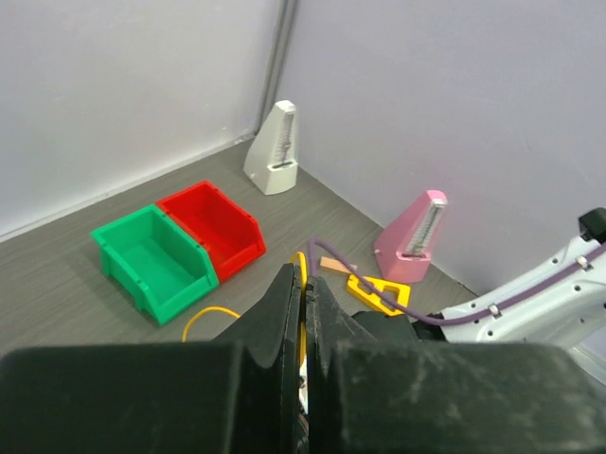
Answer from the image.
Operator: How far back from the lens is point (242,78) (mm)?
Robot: 964 millimeters
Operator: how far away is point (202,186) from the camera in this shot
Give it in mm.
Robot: 796 millimeters
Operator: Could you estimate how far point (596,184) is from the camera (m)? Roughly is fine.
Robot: 0.70 meters
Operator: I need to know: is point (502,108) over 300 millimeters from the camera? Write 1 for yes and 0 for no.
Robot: 1
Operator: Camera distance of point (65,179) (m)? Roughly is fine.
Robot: 0.75 meters
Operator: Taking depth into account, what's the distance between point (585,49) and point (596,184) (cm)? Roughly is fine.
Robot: 23 centimeters
